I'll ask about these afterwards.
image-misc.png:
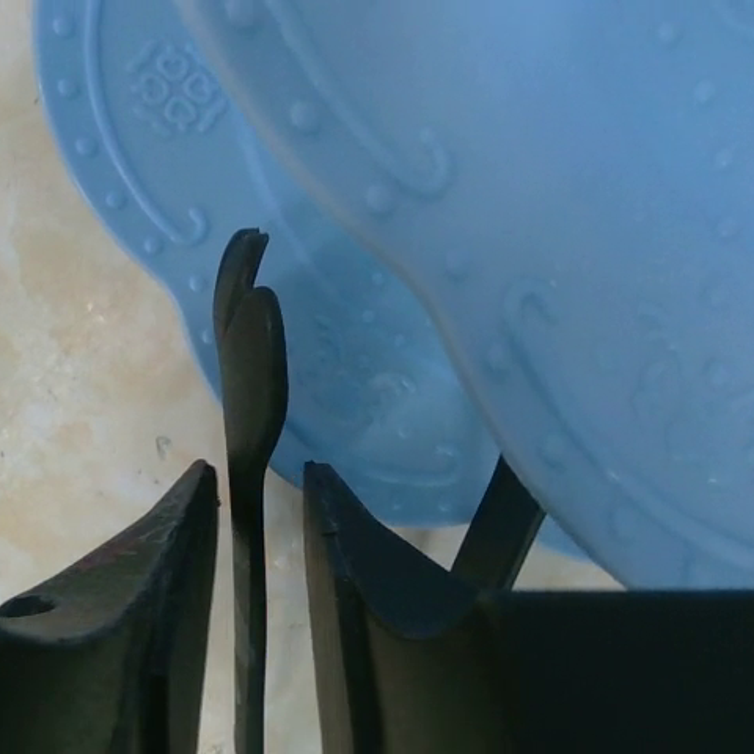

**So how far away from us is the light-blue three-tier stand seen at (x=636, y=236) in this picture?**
About 2.7in.

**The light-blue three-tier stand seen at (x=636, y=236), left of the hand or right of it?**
I'd say right.

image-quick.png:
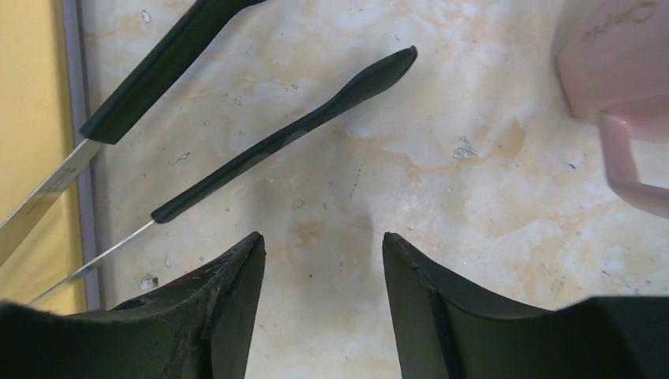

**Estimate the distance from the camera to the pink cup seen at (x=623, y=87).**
Around 5.0in.

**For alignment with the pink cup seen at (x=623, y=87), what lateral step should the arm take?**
Approximately 4.5in to the right.

